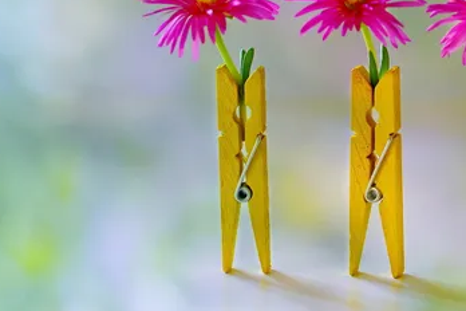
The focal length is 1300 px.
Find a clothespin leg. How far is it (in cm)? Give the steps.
Pixel: (390, 169)
Endpoints: (387, 73), (395, 276)
Size in the image = sqrt((395 - 387)**2 + (276 - 73)**2) = 203 px
True size ~ 7.1 cm
Distance = focal length * true size / size in the image = 1300 * 7.1 / 203 = 45.5 cm
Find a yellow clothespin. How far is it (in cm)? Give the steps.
Pixel: (375, 168)
Endpoints: (362, 66), (394, 275)
Size in the image = sqrt((394 - 362)**2 + (275 - 66)**2) = 211 px
True size ~ 7.3 cm
Distance = focal length * true size / size in the image = 1300 * 7.3 / 211 = 45.0 cm
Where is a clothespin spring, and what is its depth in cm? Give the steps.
Pixel: (241, 182)
Endpoints: (240, 201), (260, 133)
Size in the image = sqrt((260 - 240)**2 + (201 - 133)**2) = 71 px
True size ~ 2.5 cm
Distance = focal length * true size / size in the image = 1300 * 2.5 / 71 = 45.8 cm
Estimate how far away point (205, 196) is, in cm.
53.2
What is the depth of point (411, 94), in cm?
60.2
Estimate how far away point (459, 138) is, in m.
0.58
